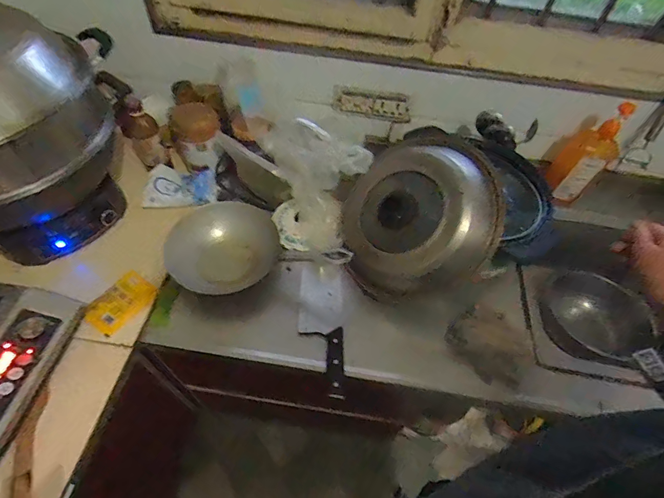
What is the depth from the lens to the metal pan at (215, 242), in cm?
75.2
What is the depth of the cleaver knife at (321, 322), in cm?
68.2
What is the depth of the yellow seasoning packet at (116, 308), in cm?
66.6
